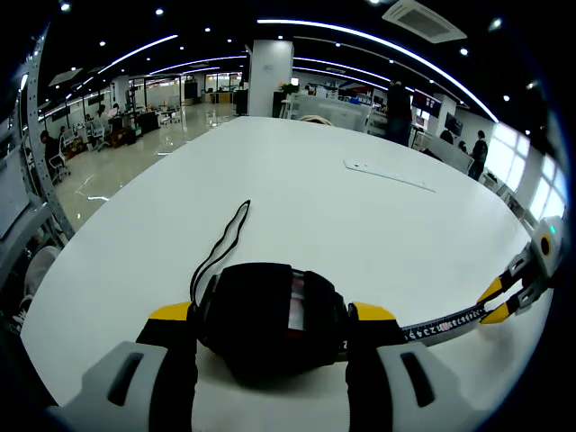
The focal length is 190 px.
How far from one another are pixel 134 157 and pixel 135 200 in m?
3.23

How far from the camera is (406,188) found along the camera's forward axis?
401 millimetres

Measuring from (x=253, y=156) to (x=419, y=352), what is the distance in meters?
0.45

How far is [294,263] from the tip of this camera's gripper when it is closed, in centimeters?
8.4

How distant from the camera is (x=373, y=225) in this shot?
264 mm

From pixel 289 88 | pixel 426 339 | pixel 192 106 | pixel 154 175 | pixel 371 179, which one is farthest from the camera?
pixel 192 106

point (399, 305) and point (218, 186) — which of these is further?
point (218, 186)

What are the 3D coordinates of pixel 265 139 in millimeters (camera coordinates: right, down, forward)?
(-55, -260, 560)

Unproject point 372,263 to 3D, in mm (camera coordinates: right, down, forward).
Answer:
(106, 49, 205)

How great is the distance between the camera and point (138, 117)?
121.44 inches

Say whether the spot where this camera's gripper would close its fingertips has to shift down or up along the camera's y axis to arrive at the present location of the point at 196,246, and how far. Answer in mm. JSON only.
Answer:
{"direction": "up", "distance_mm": 31}

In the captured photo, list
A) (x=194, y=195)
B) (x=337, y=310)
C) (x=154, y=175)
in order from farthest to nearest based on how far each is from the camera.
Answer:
(x=154, y=175), (x=194, y=195), (x=337, y=310)

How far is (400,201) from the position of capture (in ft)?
1.11

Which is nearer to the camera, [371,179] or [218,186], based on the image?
[218,186]

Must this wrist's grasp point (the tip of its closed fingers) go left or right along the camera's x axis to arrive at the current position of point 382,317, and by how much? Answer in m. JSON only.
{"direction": "right", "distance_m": 0.051}

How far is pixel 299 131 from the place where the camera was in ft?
2.28

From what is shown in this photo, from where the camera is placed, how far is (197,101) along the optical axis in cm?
509.8

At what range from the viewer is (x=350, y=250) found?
0.719ft

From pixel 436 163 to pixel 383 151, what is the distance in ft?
1.59

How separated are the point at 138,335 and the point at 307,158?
46.4cm

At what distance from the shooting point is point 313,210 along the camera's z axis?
277 mm

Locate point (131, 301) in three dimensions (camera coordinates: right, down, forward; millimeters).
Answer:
(-147, 78, 131)

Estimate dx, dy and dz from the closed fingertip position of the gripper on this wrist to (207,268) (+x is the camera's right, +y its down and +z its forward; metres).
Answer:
(-0.079, -0.011, 0.063)

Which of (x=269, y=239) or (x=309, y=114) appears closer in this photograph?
(x=269, y=239)

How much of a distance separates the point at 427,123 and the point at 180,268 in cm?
474.7

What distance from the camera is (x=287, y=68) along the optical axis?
4.13 metres

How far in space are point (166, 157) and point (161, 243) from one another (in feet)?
1.03
